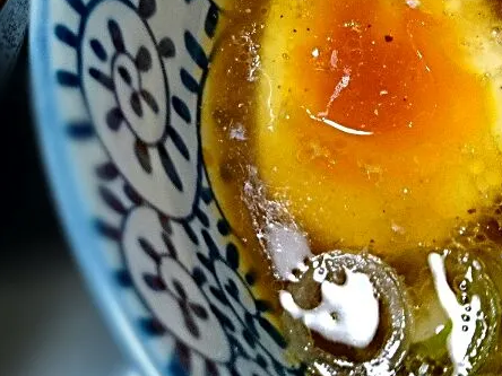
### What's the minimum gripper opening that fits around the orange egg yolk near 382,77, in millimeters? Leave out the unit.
29

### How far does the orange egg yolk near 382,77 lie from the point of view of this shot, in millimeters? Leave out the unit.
254

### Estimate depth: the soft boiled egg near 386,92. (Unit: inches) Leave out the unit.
10

